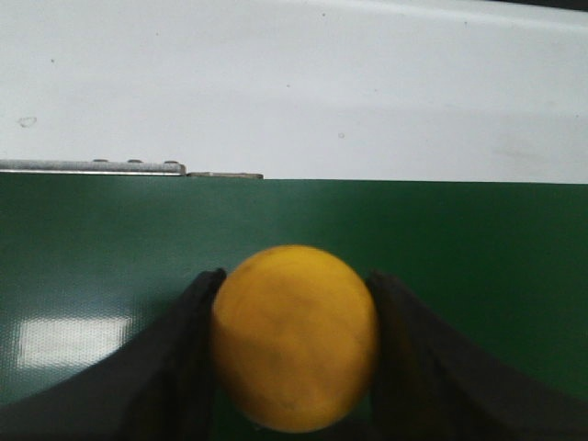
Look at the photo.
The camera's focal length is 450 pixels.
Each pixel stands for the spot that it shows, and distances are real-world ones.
> How far off is the point at (x=336, y=415) from the point at (x=192, y=125)? A rough figure will do. Say it as you would aloud.
twenty centimetres
> i need the depth for the point at (x=336, y=415)
A rough figure will do. Say it as you would aloud.
ten centimetres
> Of the two, the point at (x=110, y=39) and the point at (x=154, y=307), which one is farther back?
the point at (x=110, y=39)
> Need depth of the point at (x=192, y=125) from the camera. A rough figure will do. Say it as you would aloud.
twenty-seven centimetres
